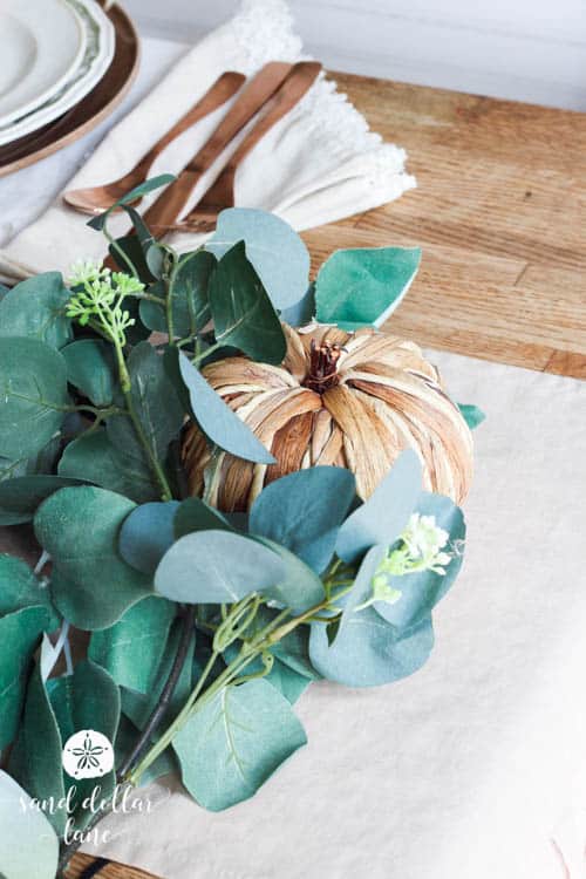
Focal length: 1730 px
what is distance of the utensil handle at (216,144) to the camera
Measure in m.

roughly 1.092 m

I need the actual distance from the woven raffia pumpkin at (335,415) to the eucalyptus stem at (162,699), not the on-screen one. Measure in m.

roughly 0.143 m

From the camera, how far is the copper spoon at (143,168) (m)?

roughly 1.067 m

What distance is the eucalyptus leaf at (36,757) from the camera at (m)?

roughly 0.719 m

